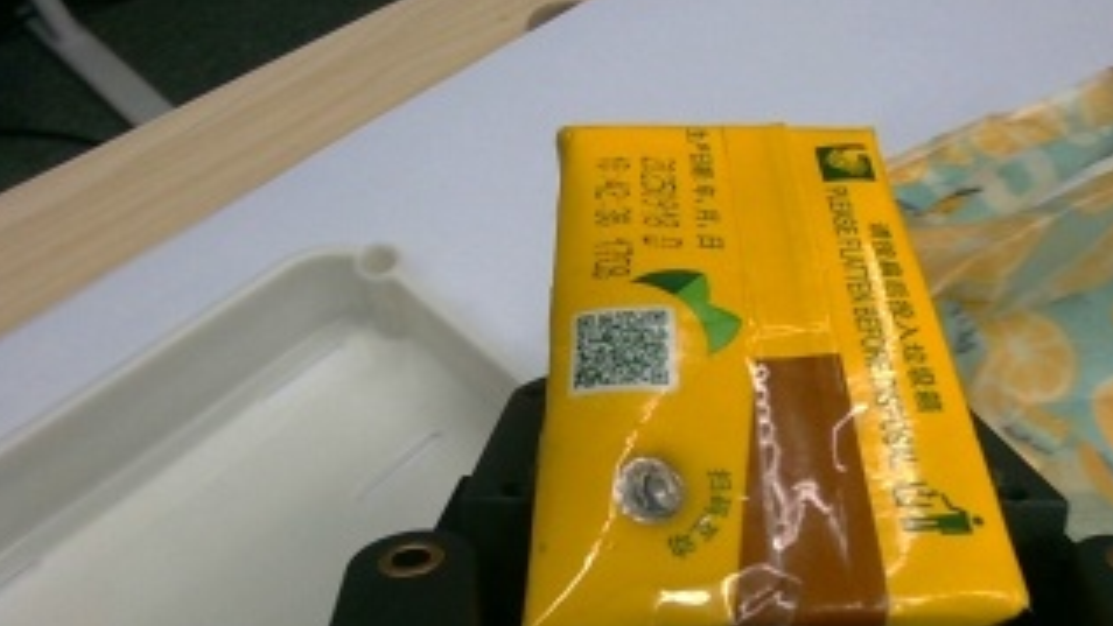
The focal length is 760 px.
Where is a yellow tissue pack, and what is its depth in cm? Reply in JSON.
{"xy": [771, 547], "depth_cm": 6.7}
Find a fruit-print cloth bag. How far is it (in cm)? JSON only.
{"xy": [1097, 197], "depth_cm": 22.8}
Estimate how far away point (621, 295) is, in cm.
8.0
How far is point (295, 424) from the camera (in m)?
0.271
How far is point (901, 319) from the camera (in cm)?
8.1
